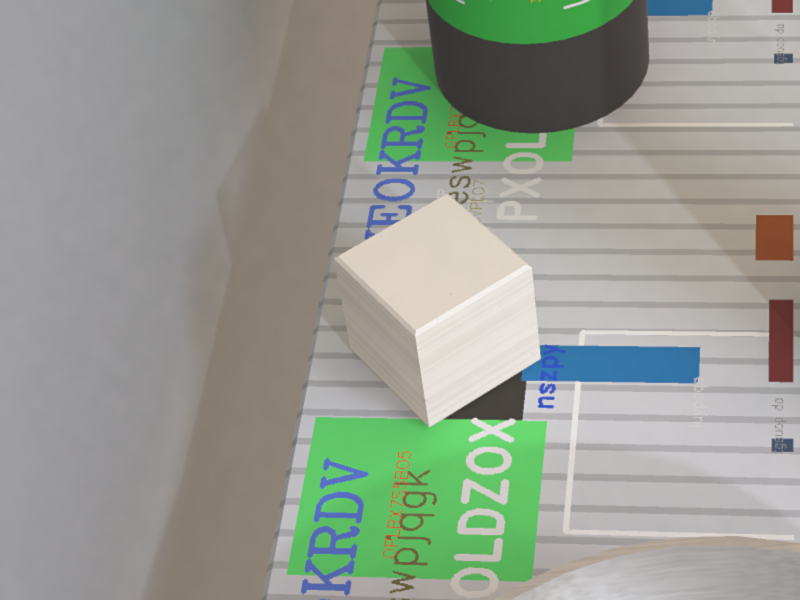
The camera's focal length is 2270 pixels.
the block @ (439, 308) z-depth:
66.5 centimeters.
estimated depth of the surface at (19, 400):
57.7 centimeters.
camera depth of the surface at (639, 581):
59.3 centimeters.
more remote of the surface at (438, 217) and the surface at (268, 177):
The surface at (268, 177).
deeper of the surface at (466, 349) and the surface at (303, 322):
The surface at (303, 322).
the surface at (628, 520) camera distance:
65.7 centimeters.
